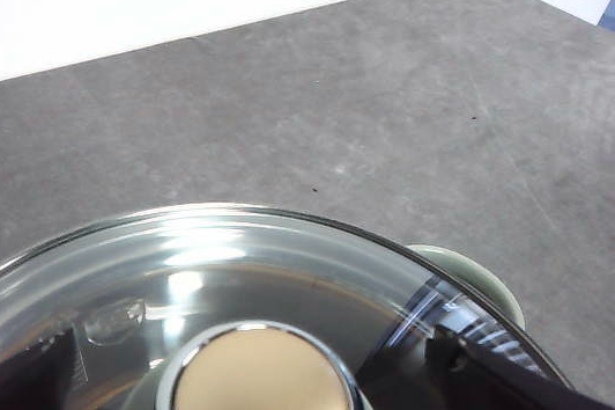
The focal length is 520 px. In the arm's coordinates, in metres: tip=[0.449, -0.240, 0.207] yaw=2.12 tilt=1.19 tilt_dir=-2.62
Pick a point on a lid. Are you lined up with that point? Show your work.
Lid: at (138, 283)
Going straight down, the gripper lands at: (253, 344)
Gap right in the picture ≈ -0.043 m
Gap up in the picture ≈ 0.060 m
Picture right, in the arm's axes = (cos(yaw), sin(yaw)) = (cos(2.12), sin(2.12)) = (-0.522, 0.853)
Picture up, in the arm's axes = (-sin(yaw), cos(yaw)) = (-0.853, -0.522)
Move = gap right × picture right + gap up × picture up = -0.043 × (-0.522, 0.853) + 0.060 × (-0.853, -0.522) = (-0.029, -0.068) m
Goal = tip + move = (0.449, -0.240) + (-0.029, -0.068) = (0.420, -0.308) m
Distance to move = √((-0.029)² + (-0.068)²) = 0.074 m
Lined up (within 0.02 m)? 0.074 ≥ 0.02, so no
